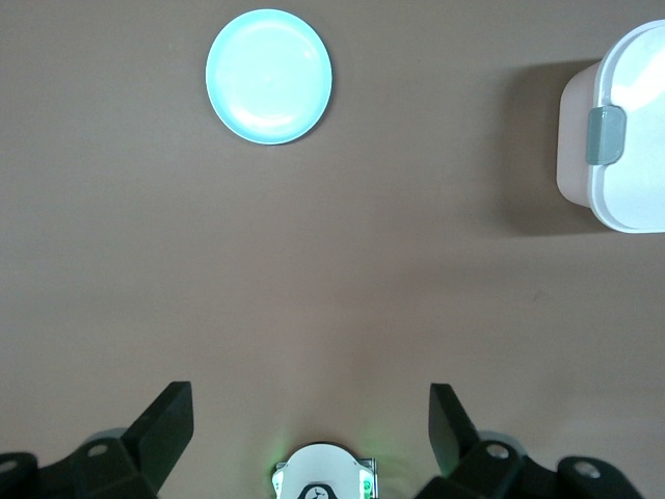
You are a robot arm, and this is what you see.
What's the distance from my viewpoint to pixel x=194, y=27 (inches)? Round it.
~23 inches

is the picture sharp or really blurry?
fairly sharp

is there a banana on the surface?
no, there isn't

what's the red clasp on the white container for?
the clasp is actually grey, not red, and it looks like it holds the lid shut.

